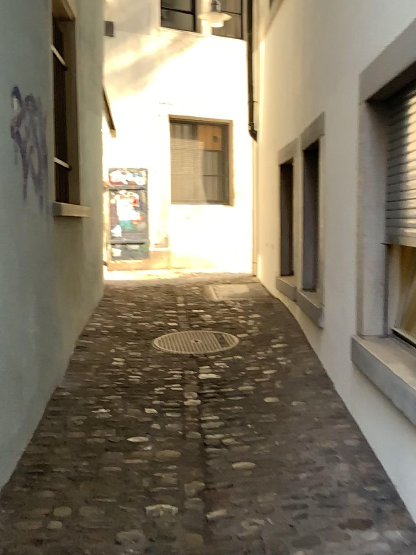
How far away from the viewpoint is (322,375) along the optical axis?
4283mm

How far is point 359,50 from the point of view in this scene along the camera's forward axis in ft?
10.5

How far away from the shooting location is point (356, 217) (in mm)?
3373

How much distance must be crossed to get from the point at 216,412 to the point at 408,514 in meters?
1.40

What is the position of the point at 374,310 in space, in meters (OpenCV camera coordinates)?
(0.83, 0.16, 3.28)

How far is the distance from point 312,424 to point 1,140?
2.06 m

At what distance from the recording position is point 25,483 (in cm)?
282

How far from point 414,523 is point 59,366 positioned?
268 centimetres

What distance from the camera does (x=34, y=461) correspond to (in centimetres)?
303

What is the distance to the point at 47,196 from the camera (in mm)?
4084

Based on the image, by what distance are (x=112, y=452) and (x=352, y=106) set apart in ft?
6.79

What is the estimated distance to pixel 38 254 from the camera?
3.78 metres

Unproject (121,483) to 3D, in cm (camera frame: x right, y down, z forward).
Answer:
(-37, 88, 284)

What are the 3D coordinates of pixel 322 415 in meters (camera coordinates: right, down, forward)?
(0.62, 0.75, 3.55)

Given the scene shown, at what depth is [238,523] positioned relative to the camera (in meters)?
2.51

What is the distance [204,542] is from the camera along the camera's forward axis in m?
2.39
